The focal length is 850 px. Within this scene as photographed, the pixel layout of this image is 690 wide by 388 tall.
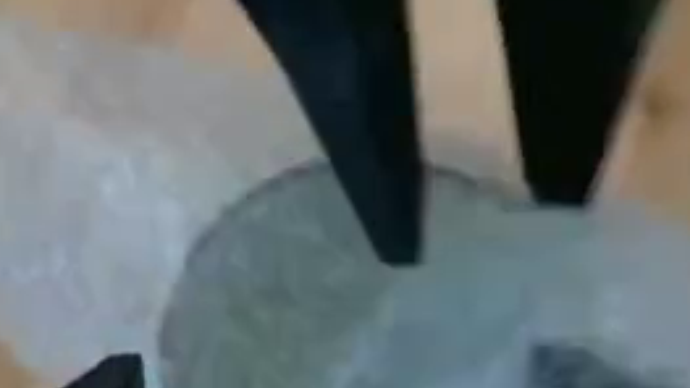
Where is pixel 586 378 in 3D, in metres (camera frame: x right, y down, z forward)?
(0.027, 0.021, 0.098)

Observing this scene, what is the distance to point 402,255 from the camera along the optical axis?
161 mm

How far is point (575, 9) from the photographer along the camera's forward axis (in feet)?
0.612

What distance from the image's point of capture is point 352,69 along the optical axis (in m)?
0.147

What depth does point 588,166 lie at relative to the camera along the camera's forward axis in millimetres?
186

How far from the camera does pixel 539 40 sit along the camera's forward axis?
0.193 meters

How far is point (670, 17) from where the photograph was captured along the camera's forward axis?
0.379 m

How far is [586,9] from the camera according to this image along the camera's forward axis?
0.184 metres

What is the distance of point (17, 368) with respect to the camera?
0.248 meters

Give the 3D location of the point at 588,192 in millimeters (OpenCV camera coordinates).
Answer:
(51, 0, 188)

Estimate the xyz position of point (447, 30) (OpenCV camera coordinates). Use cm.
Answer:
(4.0, -6.5, 35.4)

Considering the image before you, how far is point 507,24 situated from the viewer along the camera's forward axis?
0.199m
